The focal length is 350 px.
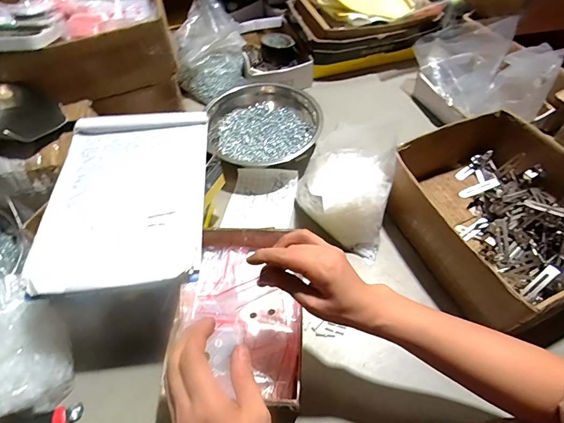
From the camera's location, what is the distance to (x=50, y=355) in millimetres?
478

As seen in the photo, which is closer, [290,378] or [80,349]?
[290,378]

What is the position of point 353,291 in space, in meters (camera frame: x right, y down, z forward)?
(0.073, 0.083, 0.359)

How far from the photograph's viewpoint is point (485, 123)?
2.153 feet

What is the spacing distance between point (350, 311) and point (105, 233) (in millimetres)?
333

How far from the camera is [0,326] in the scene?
466 mm

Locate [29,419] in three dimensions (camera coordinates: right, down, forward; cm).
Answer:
(-34.5, 28.5, 47.7)

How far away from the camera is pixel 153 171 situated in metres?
0.525

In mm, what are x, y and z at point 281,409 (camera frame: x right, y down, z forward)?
(-1, 261, 459)

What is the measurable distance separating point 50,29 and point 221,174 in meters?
0.394

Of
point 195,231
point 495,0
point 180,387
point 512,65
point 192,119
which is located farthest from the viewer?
point 495,0

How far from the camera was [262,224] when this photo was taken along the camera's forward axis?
64.4 centimetres

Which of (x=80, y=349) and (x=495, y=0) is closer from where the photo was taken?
(x=80, y=349)

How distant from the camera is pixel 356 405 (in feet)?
1.547

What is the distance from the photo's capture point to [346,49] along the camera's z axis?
87.1cm

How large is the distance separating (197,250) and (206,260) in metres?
0.135

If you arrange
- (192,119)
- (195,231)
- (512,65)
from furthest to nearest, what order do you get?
1. (512,65)
2. (192,119)
3. (195,231)

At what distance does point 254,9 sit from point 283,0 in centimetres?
10.5

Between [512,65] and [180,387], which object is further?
[512,65]

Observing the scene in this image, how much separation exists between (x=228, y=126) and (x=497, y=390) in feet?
2.135

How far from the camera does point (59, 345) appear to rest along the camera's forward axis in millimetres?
495

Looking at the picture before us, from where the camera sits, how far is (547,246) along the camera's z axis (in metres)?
0.559

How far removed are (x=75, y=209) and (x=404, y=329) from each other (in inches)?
17.83
